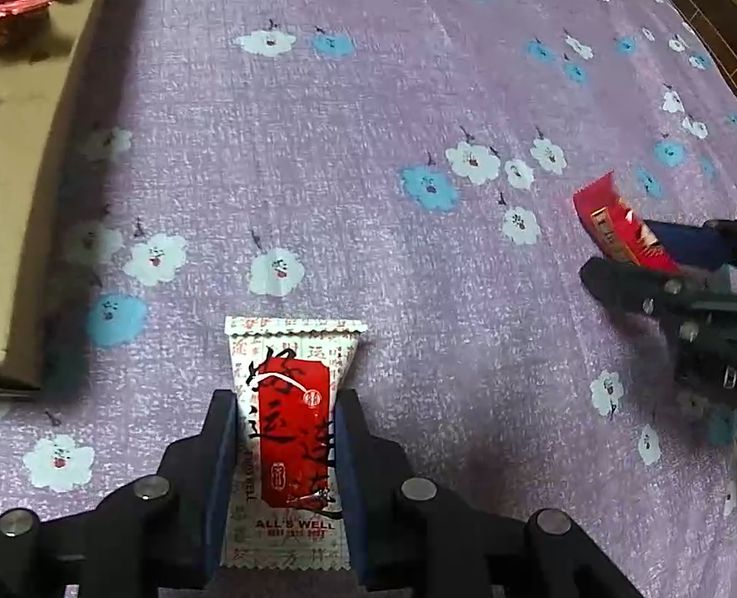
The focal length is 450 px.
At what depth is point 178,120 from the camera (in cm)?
15.6

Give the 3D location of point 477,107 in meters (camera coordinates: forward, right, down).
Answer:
(0.205, 0.057, -0.093)

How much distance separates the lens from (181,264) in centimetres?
13.5

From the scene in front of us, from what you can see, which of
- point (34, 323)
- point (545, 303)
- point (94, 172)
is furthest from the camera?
point (545, 303)

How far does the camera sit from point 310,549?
0.109 meters

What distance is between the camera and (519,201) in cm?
18.7

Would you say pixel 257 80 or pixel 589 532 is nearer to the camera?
pixel 589 532

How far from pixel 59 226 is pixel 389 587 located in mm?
147

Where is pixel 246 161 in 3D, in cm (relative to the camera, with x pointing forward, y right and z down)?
(15.7, -4.4, -5.1)

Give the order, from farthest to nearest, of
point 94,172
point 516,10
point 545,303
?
1. point 516,10
2. point 545,303
3. point 94,172

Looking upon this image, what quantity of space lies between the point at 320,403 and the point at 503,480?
71 millimetres

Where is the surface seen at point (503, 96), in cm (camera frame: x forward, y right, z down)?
(21.6, 7.6, -10.5)

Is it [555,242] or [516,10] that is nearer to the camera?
[555,242]

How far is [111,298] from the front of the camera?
12.4 centimetres

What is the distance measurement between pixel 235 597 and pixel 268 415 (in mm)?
55

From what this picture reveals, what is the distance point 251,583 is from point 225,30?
0.748 feet

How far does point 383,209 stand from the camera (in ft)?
0.540

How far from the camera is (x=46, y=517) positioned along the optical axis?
0.092 meters

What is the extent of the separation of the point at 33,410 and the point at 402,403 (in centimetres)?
11.4

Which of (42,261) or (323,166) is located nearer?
(42,261)

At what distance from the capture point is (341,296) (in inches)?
5.78

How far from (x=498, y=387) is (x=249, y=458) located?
0.087 meters

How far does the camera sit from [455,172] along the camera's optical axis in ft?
0.599
